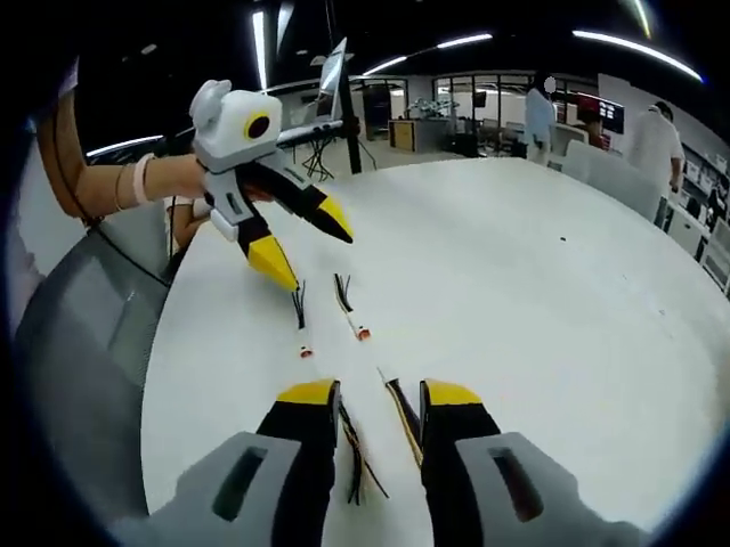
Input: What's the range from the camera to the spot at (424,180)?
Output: Approx. 53cm.
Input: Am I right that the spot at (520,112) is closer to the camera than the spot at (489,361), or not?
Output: Nope.
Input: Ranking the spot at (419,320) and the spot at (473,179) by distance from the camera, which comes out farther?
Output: The spot at (473,179).
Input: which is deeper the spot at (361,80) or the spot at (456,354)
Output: The spot at (361,80).
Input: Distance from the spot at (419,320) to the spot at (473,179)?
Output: Approx. 47cm.
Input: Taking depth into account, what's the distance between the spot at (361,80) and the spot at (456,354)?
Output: Approx. 637cm.
